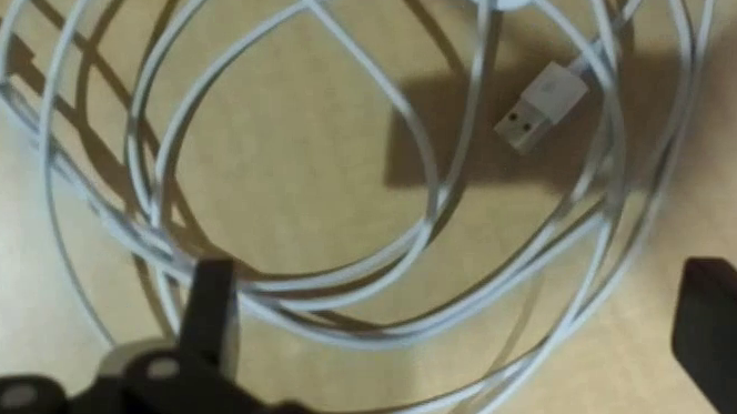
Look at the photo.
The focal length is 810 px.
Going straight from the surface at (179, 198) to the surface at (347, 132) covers 54 mm.
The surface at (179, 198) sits 238 mm from the camera.
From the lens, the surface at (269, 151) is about 239 mm away.
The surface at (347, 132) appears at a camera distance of 240 mm.
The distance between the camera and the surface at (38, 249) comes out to 237 mm.
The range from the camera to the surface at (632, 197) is 251 mm.
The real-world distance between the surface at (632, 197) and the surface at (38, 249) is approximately 179 mm.
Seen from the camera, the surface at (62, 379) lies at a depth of 243 mm.
